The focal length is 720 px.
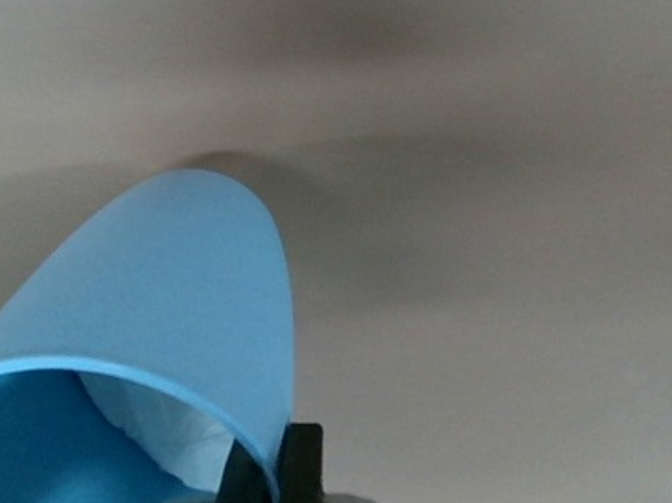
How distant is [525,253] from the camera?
29.9 cm

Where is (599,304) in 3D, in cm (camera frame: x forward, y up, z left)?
(31.8, -2.3, -11.6)

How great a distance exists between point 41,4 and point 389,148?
130 mm

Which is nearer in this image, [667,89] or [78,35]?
[78,35]

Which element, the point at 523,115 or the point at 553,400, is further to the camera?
the point at 553,400

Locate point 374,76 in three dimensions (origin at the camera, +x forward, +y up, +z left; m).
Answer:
(0.253, 0.063, -0.014)

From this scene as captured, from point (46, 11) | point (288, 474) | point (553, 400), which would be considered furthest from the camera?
point (553, 400)

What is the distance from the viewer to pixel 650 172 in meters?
0.289

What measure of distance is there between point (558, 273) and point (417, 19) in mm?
128

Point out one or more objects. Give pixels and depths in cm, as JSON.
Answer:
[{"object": "blue cup", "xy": [161, 280], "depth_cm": 15.3}]

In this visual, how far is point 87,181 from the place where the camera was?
256mm

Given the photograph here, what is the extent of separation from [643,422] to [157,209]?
0.902ft

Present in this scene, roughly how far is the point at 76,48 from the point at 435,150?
0.134 m

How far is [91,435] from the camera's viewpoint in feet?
0.648

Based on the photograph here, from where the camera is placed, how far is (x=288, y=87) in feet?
0.820

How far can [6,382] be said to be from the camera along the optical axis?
171mm

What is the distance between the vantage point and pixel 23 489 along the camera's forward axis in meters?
0.170

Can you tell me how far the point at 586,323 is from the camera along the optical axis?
322mm
